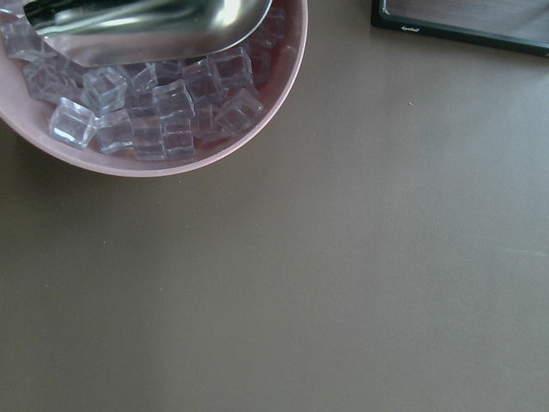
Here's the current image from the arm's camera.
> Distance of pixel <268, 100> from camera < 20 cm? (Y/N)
N.
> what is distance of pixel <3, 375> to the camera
30.0 cm.
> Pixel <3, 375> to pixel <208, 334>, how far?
15.6 cm.
